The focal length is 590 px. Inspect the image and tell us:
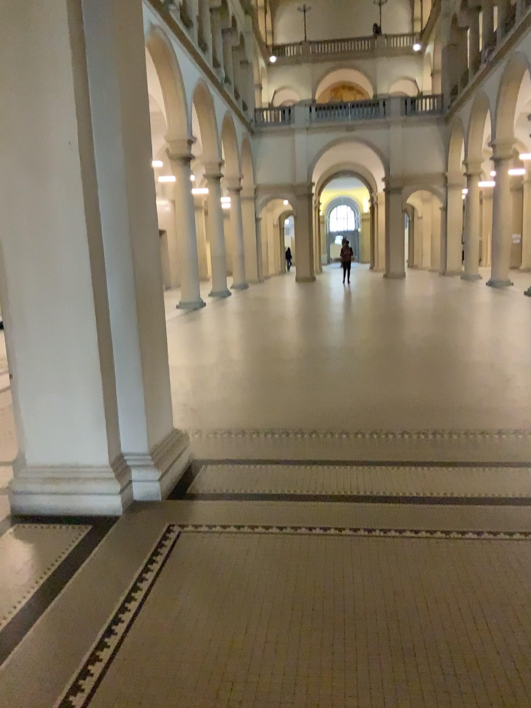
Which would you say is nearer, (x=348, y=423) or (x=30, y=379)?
(x=30, y=379)

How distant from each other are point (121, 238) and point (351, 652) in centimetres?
263

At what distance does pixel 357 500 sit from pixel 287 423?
1.41m

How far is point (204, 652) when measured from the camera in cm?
223

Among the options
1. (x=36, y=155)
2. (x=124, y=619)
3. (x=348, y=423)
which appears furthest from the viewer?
(x=348, y=423)

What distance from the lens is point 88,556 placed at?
9.88ft

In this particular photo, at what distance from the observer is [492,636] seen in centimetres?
229

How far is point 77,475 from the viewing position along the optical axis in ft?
11.7

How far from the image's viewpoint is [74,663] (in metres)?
2.21

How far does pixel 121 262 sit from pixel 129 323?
387 millimetres

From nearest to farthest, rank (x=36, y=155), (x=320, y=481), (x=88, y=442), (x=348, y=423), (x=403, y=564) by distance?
(x=403, y=564) < (x=36, y=155) < (x=88, y=442) < (x=320, y=481) < (x=348, y=423)

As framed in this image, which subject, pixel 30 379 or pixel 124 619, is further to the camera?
pixel 30 379

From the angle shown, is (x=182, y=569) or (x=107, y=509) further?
(x=107, y=509)

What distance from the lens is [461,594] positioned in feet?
8.44

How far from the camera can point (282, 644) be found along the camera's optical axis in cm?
226

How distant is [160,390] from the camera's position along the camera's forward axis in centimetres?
386

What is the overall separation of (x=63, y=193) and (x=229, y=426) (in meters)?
2.34

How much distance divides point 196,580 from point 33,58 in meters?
2.90

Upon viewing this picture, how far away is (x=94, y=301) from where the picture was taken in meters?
3.48

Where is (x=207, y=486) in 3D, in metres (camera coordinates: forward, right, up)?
(3.85, -0.37, -0.92)

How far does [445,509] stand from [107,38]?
3.39 metres

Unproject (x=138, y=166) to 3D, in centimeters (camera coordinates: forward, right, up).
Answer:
(373, -80, 114)

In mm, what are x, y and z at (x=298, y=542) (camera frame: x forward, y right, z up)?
(3082, 180, -1028)
